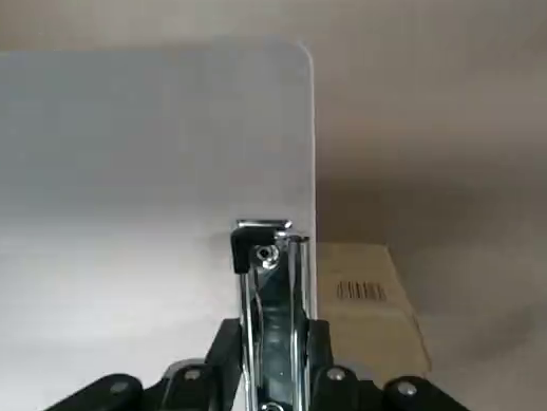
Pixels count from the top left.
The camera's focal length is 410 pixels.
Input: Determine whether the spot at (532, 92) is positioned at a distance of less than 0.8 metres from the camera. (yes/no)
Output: yes
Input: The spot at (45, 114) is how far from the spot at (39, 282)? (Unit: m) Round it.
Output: Somewhere around 0.09 metres.
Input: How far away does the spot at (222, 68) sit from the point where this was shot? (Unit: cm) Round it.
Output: 19 centimetres, roughly.
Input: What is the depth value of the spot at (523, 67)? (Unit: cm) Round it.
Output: Close to 52 centimetres.
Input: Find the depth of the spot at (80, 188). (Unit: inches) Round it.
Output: Depth: 8 inches.
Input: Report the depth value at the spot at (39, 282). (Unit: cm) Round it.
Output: Approximately 22 centimetres.
